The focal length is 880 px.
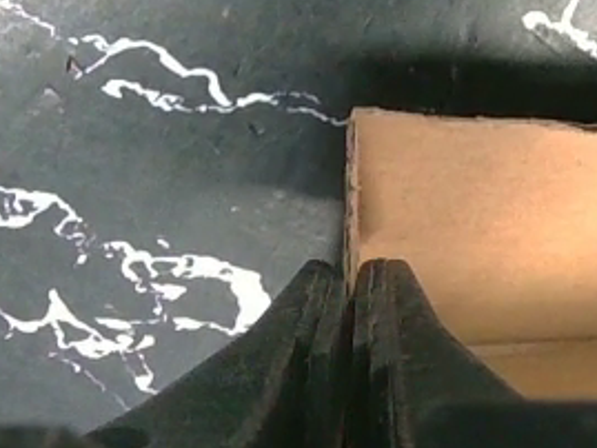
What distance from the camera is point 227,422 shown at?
78 millimetres

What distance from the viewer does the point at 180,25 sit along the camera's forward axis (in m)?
0.150

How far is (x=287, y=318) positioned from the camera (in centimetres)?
11.5

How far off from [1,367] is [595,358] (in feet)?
0.397

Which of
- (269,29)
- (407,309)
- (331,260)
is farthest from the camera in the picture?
(331,260)

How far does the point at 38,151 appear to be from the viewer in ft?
0.536

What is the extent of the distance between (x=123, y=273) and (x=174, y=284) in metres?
0.010

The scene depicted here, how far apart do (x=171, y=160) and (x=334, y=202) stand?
0.031 m

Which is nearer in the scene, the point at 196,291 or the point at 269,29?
the point at 269,29

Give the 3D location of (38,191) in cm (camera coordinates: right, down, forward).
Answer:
(-4.8, -0.6, 16.8)

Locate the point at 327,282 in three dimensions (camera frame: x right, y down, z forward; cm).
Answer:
(0.5, 0.9, 13.3)

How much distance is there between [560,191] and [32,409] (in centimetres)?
12.0

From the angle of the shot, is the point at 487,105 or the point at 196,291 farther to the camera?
the point at 196,291

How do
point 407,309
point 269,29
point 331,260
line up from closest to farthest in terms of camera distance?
point 407,309
point 269,29
point 331,260

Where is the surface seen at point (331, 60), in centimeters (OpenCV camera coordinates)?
(0.6, -2.9, 15.3)

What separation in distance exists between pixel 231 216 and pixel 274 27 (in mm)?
39

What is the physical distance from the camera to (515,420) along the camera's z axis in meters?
0.034

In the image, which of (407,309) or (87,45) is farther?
(87,45)

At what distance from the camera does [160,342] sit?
186mm

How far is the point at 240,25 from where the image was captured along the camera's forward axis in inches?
5.91

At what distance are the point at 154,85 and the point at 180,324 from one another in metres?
0.052

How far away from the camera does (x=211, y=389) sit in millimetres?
89

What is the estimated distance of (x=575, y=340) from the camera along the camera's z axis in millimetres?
170
